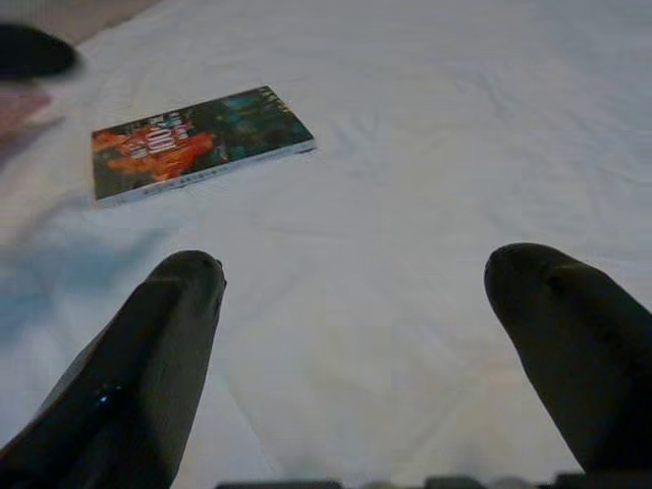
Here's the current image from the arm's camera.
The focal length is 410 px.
which one is more distant the spot at pixel [253, 291] or the spot at pixel [264, 446]
Format: JSON
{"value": "spot at pixel [253, 291]"}

Let me know the depth of the spot at pixel [35, 289]. Measure in inches. Format: JSON
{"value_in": 11.2}

Need depth of the spot at pixel [348, 157] from the camera. Measure in inches. Format: JSON
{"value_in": 14.9}

the camera and the spot at pixel [493, 116] less than 9 in apart? Format: JSON
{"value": false}

Looking at this photo, is the spot at pixel [131, 341] farther from the camera than the spot at pixel [260, 413]? Format: JSON
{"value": false}

What distance is there between the spot at pixel [348, 157] and the spot at pixel [35, 289]? Measure in inches. Format: JSON
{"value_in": 10.4}

